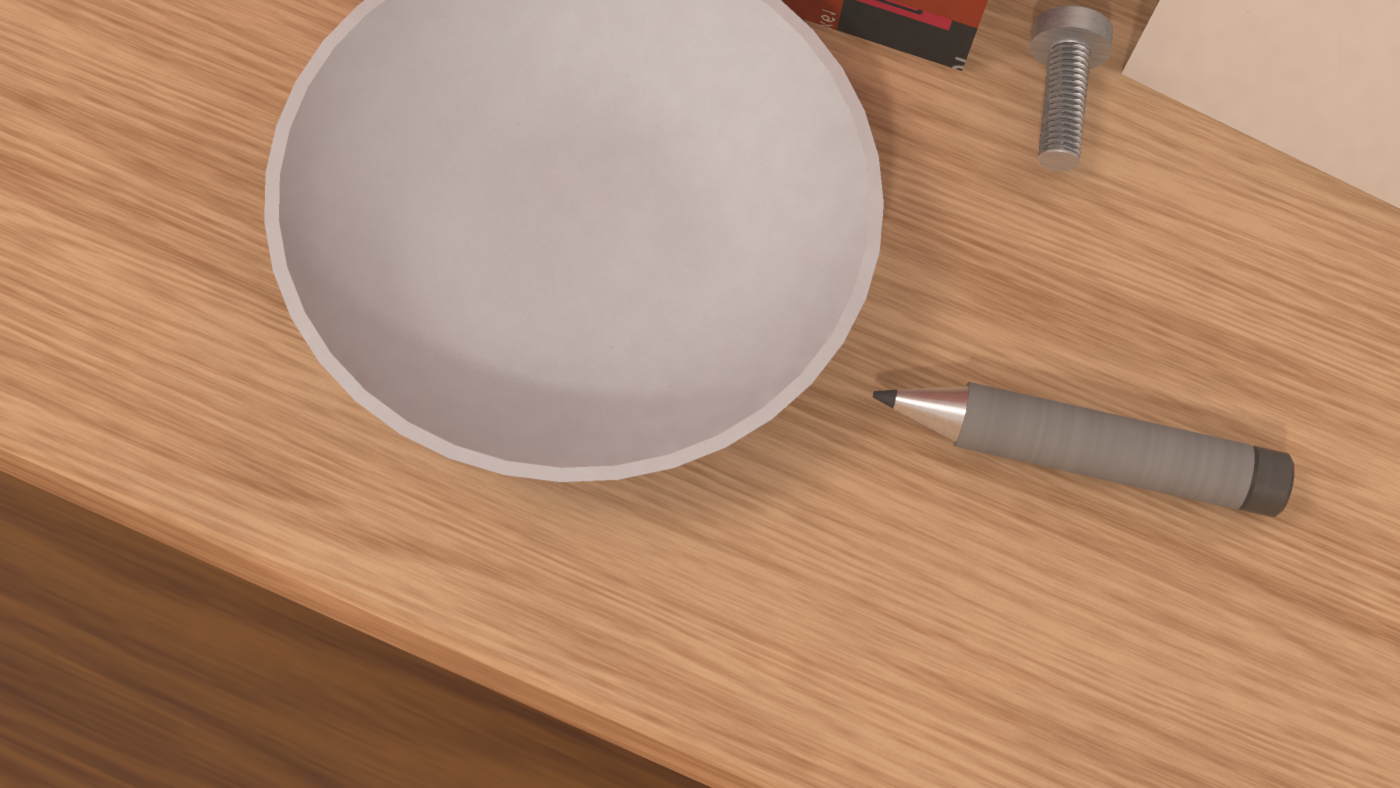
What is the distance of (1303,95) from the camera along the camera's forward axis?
16.43 inches

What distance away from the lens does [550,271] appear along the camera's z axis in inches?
16.26

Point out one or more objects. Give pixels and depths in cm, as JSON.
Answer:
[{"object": "marker", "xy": [1102, 445], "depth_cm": 39.5}, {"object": "bolt", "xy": [1067, 77], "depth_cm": 42.8}]

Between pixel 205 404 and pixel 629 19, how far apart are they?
0.130 m

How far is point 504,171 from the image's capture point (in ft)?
1.383

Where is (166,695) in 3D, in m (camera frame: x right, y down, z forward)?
(-0.302, 0.171, 1.036)

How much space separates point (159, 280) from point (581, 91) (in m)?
0.105

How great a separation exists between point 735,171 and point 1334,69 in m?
0.135

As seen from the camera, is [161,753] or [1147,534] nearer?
[1147,534]

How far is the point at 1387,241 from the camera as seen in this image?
1.419ft

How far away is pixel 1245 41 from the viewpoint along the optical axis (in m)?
0.412

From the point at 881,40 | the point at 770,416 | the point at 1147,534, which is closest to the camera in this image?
the point at 770,416

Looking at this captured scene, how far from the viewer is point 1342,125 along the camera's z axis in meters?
0.420

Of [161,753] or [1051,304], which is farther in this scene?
[161,753]

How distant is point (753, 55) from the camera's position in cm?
41.6

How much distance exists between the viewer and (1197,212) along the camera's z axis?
0.432 meters

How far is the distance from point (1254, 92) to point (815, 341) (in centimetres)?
12.6

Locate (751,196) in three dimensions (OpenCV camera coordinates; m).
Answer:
(0.012, -0.045, 0.419)
